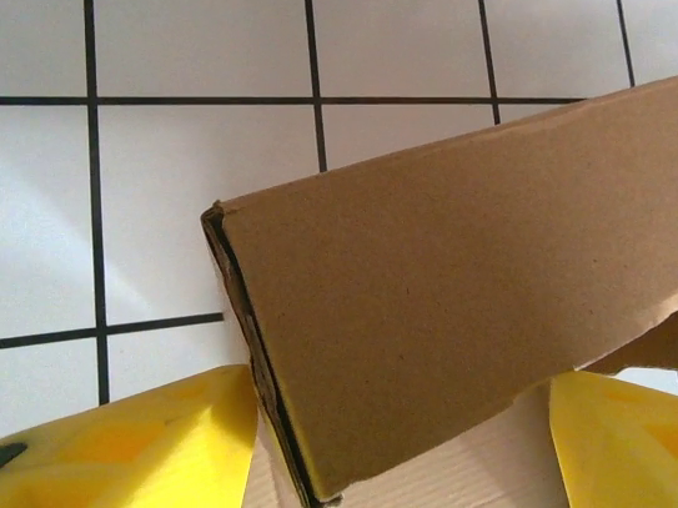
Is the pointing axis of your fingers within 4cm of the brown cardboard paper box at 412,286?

Yes

